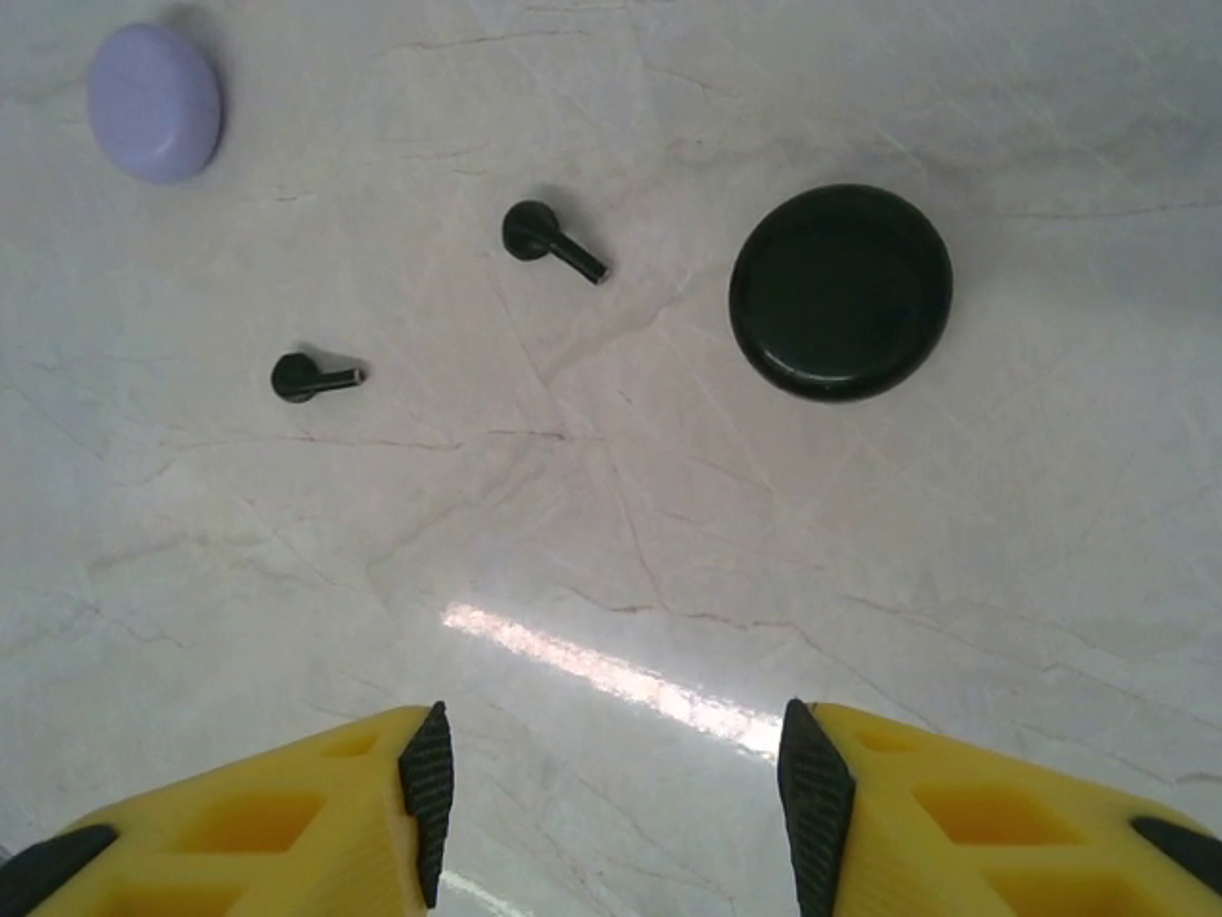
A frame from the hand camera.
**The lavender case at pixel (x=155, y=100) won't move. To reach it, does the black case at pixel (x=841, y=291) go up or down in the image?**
Up.

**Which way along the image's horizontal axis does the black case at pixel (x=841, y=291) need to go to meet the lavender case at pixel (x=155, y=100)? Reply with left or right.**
Left.

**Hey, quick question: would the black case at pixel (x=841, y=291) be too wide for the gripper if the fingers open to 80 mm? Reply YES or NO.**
NO.

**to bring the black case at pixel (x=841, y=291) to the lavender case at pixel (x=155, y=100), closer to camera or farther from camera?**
Farther.

